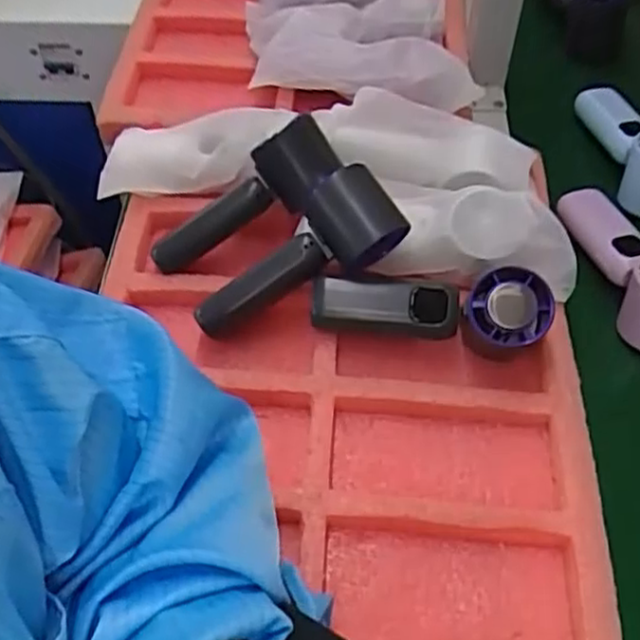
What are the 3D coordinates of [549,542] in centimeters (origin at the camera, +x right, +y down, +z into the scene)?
(13.1, 12.7, 41.3)

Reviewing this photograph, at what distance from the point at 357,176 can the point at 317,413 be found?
6.20 inches

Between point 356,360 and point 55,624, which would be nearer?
point 55,624

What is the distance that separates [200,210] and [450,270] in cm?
19.1

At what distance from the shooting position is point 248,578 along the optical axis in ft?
1.01

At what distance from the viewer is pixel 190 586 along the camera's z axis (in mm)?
302

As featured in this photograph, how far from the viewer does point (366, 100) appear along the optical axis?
0.56m

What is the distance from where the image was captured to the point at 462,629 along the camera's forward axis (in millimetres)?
395

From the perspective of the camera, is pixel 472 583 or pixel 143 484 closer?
pixel 143 484

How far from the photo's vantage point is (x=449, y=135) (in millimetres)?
547

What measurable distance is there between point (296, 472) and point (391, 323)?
0.12 m

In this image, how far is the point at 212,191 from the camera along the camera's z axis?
1.762 feet

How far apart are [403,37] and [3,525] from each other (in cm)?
48.7

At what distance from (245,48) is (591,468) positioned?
1.584 feet

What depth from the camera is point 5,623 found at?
0.25 m

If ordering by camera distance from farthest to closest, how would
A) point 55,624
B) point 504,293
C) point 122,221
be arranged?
1. point 122,221
2. point 504,293
3. point 55,624

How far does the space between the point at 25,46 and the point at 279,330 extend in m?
0.50

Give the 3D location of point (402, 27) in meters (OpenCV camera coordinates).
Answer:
(0.067, -0.239, 0.607)

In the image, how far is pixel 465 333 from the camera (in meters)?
0.49

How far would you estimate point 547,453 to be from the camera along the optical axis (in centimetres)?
45.5

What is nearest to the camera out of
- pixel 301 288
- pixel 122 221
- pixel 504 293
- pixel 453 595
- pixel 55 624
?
pixel 55 624

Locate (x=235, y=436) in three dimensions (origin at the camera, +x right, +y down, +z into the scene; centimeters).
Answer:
(-4.4, 6.1, 37.3)

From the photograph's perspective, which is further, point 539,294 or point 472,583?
point 539,294
